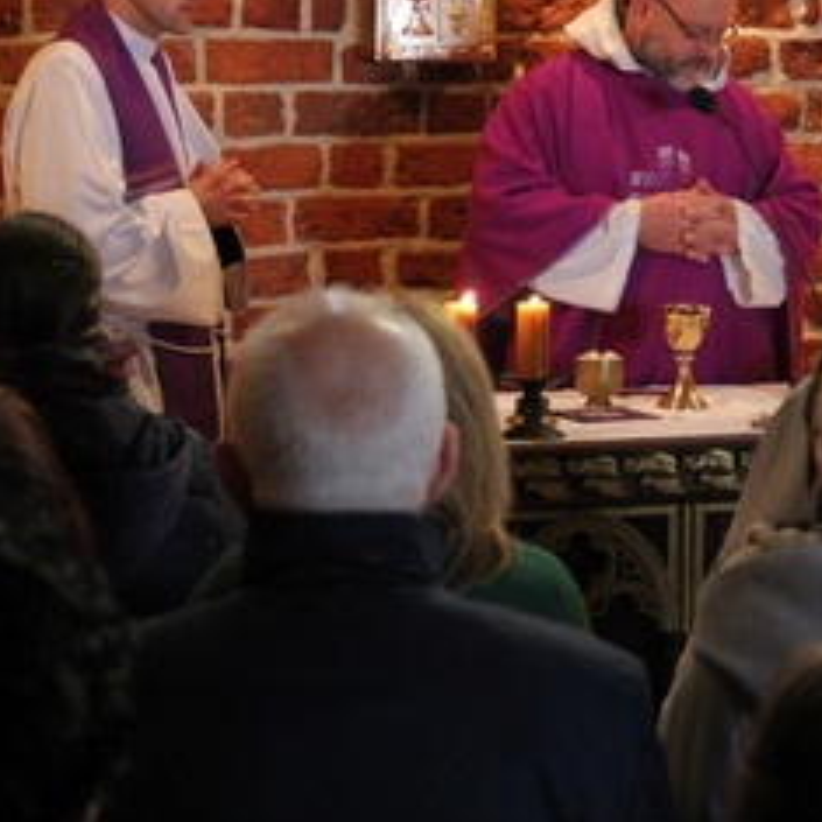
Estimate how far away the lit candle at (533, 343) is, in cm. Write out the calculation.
Edge pixels: (532, 293), (530, 381)
Physical span: about 15.4 cm
Span in pixels = sqrt((532 - 530)^2 + (381 - 293)^2) = 88 px
Focal length: about 2820 px
Depth = focal length * physical span / span in pixels = 2820 * 15.4 / 88 = 493.5 cm
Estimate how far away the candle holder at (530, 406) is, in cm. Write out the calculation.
Edge pixels: (533, 378), (533, 440)
Physical span: about 10.7 cm
Span in pixels = 440 - 378 = 62 px
Depth = focal length * physical span / span in pixels = 2820 * 10.7 / 62 = 486.7 cm
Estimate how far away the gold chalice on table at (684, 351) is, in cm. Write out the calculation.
Edge pixels: (686, 303), (684, 410)
Physical span: about 19.8 cm
Span in pixels = sqrt((686 - 684)^2 + (410 - 303)^2) = 107 px
Depth = focal length * physical span / span in pixels = 2820 * 19.8 / 107 = 521.8 cm
